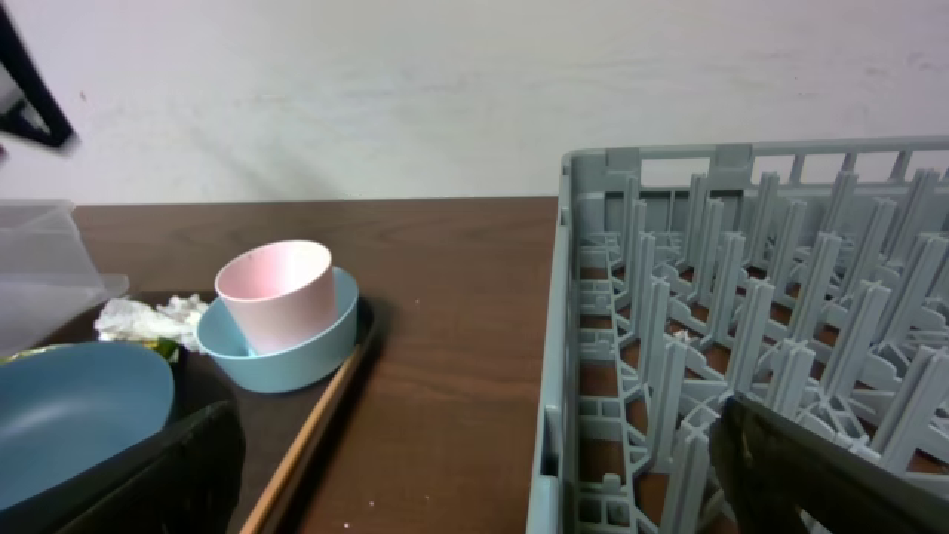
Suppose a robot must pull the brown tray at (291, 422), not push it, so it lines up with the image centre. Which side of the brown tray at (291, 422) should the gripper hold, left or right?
right
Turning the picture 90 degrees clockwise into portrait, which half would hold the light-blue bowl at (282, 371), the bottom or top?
top
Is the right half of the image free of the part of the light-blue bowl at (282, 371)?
yes
